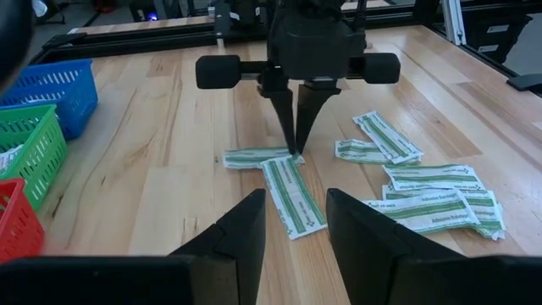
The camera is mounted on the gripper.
- Work out whether, in its camera frame, the gripper shifts up or down to point straight at the red bin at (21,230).
- down
- What depth would a depth sensor at the camera report for the long pale-green strip at (309,199)?
- approx. 251 millimeters
- Gripper needs to go left or right to reach the red bin?
- left
- find the forward offset of the red bin from the fingertips along the gripper's axis
- approx. 73 millimeters
- If you want to line up with the long pale-green strip at (309,199), is it a left or a right move?
- right
